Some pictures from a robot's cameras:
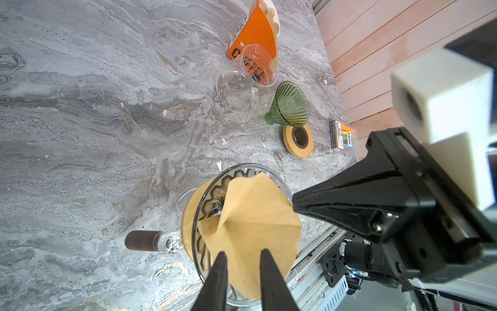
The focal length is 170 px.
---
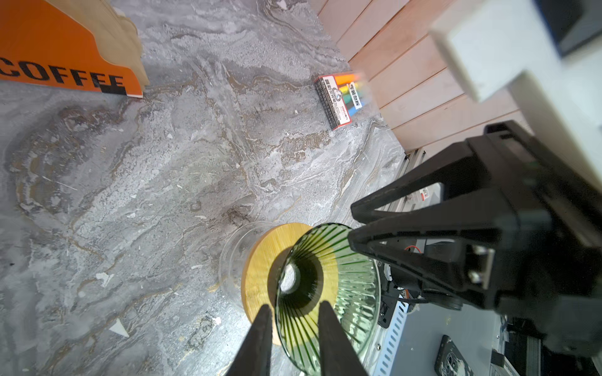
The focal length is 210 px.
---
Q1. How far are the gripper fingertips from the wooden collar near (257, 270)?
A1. I'd put it at 8.9cm.

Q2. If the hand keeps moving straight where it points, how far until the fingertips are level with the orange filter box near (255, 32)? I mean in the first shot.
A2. Approximately 35.3cm.

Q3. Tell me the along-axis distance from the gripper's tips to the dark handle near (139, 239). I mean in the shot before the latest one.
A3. It's 8.1cm.

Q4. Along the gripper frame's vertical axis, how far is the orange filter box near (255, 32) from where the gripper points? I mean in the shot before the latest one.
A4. I'd say 14.4cm up.

